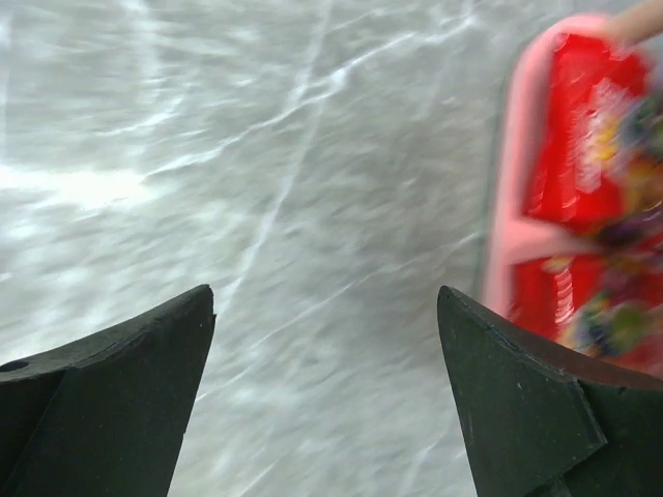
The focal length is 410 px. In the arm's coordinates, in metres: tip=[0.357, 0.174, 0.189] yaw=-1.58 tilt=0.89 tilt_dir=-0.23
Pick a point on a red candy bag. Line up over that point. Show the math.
Red candy bag: at (595, 304)
Spot straight below the gripper: (274, 266)
Error right in the image ≈ 0.234 m
Error up in the image ≈ -0.028 m
Image right, in the arm's axes = (cos(yaw), sin(yaw)) = (cos(-1.58), sin(-1.58)) = (-0.009, -1.000)
Image up, in the arm's axes = (-sin(yaw), cos(yaw)) = (1.000, -0.009)
Move = error right * image right + error up * image up = 0.234 * (-0.009, -1.000) + (-0.028) * (1.000, -0.009) = (-0.030, -0.234) m
New position = tip + move = (0.357, 0.174) + (-0.030, -0.234) = (0.327, -0.060) m
Distance to move = sqrt((-0.030)^2 + (-0.234)^2) = 0.236 m
Lined up before moving (within 0.02 m)? 0.236 >= 0.02, so no
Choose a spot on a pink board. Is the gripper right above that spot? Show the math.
Pink board: at (519, 238)
Spot straight below the gripper: (274, 266)
Error right in the image ≈ 0.208 m
Error up in the image ≈ 0.023 m
Image right, in the arm's axes = (cos(yaw), sin(yaw)) = (cos(-1.58), sin(-1.58)) = (-0.009, -1.000)
Image up, in the arm's axes = (-sin(yaw), cos(yaw)) = (1.000, -0.009)
Move = error right * image right + error up * image up = 0.208 * (-0.009, -1.000) + 0.023 * (1.000, -0.009) = (0.021, -0.208) m
New position = tip + move = (0.357, 0.174) + (0.021, -0.208) = (0.378, -0.034) m
Distance to move = sqrt(0.021^2 + (-0.208)^2) = 0.209 m
Lined up (within 0.02 m)? 0.209 >= 0.02, so no
